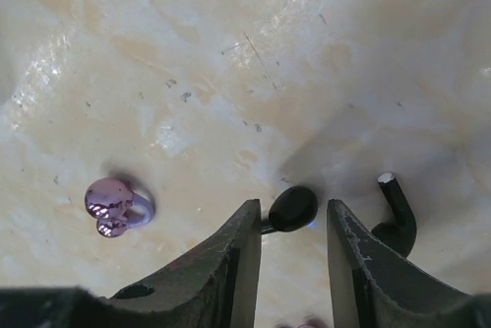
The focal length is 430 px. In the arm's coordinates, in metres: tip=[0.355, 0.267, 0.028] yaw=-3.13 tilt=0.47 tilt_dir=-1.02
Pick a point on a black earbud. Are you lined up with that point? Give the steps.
Black earbud: pixel (291, 214)
Spot straight below the gripper: (296, 205)
Gap right in the picture ≈ -0.001 m
Gap up in the picture ≈ -0.003 m
Picture right, in the arm's axes = (cos(yaw), sin(yaw)) = (cos(-3.13), sin(-3.13)) = (-1.000, -0.012)
Picture up, in the arm's axes = (-sin(yaw), cos(yaw)) = (0.012, -1.000)
Move = gap right × picture right + gap up × picture up = -0.001 × (-1.000, -0.012) + (-0.003) × (0.012, -1.000) = (0.001, 0.003) m
Goal = tip + move = (0.355, 0.267) + (0.001, 0.003) = (0.356, 0.270) m
Length of the move = √(0.001² + 0.003²) = 0.003 m
Lined up (within 0.02 m)? 0.003 < 0.02, so yes
